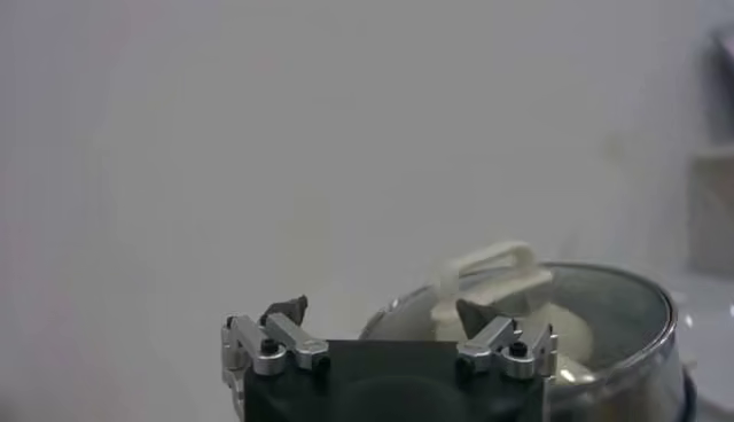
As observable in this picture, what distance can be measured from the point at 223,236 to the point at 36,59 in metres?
0.396

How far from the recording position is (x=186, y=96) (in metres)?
0.620

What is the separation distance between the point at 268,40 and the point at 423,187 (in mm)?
370

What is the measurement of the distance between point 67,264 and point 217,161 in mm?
289

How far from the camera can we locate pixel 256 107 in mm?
637

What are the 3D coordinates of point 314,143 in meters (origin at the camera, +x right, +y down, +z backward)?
(-0.090, -0.127, -0.655)

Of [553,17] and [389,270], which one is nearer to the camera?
[389,270]

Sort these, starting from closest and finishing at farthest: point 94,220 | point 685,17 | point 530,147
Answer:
point 94,220, point 530,147, point 685,17

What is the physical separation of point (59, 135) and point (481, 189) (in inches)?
28.48

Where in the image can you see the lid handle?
(492, 275)

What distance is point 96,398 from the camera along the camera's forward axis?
61.6 cm

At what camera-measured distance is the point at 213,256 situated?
634mm

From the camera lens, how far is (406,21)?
0.693 metres

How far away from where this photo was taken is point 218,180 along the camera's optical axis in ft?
2.072

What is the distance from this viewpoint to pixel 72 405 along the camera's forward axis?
611 millimetres

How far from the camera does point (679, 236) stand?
0.859 meters

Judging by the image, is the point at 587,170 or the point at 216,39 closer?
the point at 216,39

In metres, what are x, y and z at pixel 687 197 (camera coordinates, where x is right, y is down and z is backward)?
(0.737, -0.045, -0.862)
